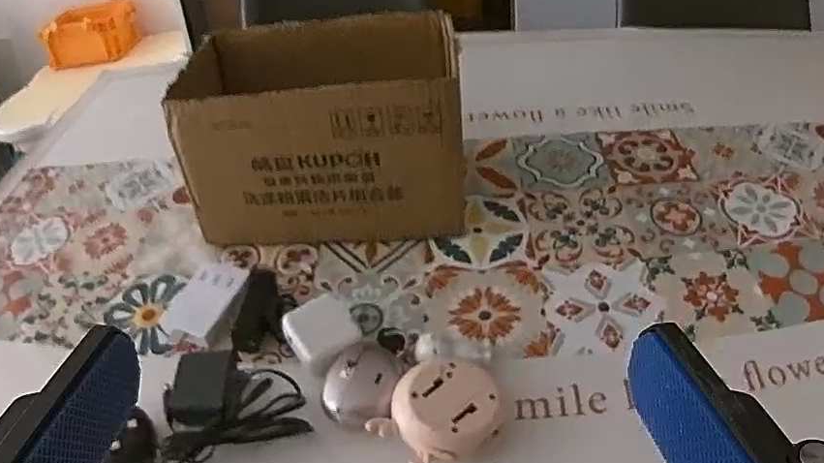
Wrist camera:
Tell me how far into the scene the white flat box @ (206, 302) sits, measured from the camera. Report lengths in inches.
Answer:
17.7 inches.
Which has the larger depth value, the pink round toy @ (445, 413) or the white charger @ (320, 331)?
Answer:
The white charger.
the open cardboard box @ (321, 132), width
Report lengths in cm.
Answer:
23.0 centimeters.
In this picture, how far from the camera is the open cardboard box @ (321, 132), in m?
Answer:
0.447 meters.
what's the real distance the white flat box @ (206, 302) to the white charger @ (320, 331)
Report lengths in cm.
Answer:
11.1 centimeters.
